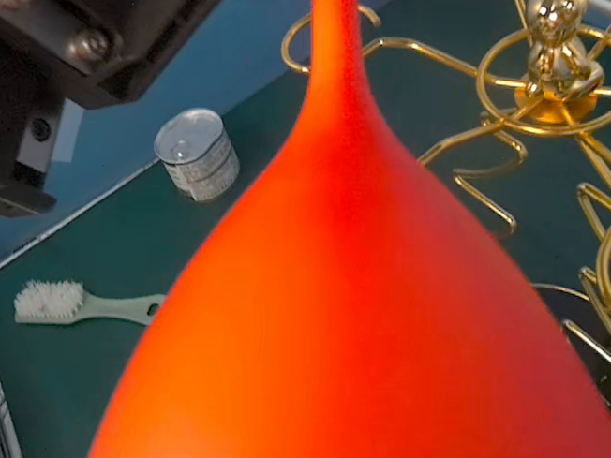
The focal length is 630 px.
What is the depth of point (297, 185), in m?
0.09
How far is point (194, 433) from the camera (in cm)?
6.7
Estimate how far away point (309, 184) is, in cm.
8.7
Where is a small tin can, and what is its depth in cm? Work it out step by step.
Position in the image: (194, 150)
Edges: (177, 114), (218, 195)
Size in the image = sqrt((218 - 177)**2 + (195 - 114)**2) = 91 px
Actual size ~ 9.5 cm
Depth = focal length * actual size / size in the image = 630 * 9.5 / 91 = 65.8 cm
